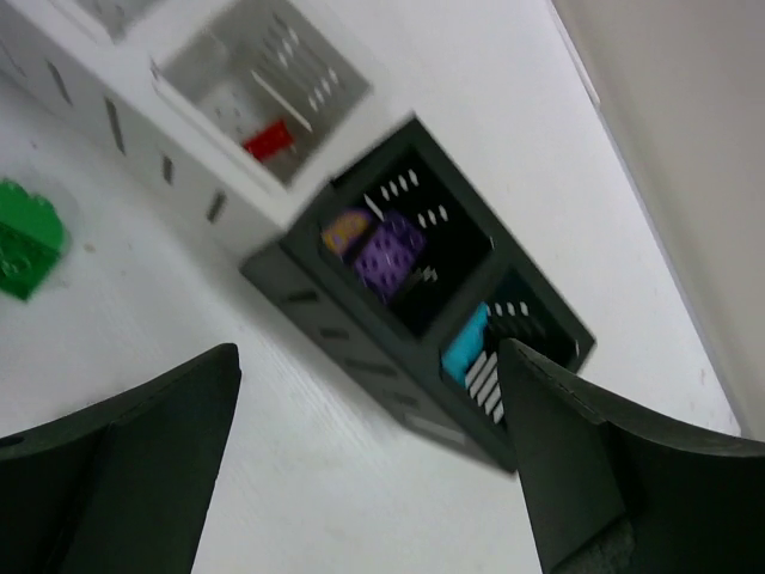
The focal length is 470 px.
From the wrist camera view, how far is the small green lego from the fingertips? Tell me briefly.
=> Around 225mm to the small green lego.
